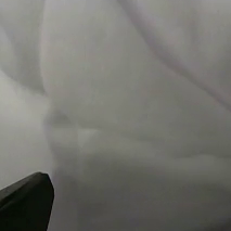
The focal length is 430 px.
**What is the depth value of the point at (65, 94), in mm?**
157 millimetres

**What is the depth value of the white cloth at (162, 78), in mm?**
145 millimetres

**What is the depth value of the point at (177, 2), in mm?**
142 millimetres

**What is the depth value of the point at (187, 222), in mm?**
149 millimetres

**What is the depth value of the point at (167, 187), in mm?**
146 millimetres

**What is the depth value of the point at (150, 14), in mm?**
144 millimetres

